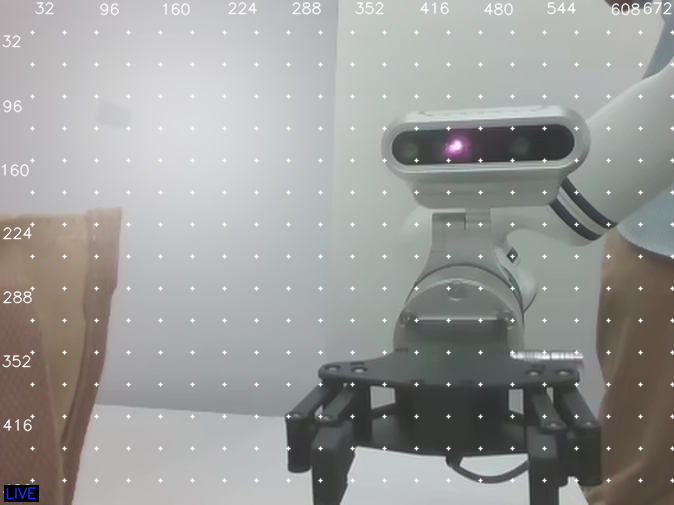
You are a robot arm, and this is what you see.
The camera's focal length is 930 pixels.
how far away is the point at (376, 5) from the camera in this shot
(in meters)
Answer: 1.97
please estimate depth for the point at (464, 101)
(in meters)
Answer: 2.00
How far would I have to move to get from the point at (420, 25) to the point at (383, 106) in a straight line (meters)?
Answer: 0.19
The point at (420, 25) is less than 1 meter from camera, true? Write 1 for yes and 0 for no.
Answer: 0
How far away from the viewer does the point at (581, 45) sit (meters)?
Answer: 1.97
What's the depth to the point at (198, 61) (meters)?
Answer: 0.82
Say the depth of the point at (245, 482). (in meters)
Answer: 0.68
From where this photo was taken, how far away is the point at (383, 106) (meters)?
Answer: 2.00
